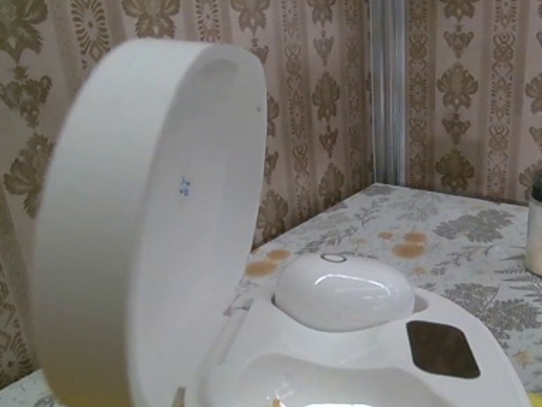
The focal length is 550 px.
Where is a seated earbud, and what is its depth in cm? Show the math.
Position in the image: (344, 291)
Opposite edges: (274, 292), (413, 292)
Size in the image = 413 - 274 = 139 px
Physical size: about 2.1 cm
Depth = focal length * physical size / size in the image = 550 * 2.1 / 139 = 8.3 cm
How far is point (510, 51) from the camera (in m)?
0.802
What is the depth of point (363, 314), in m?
0.076
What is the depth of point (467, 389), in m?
0.063
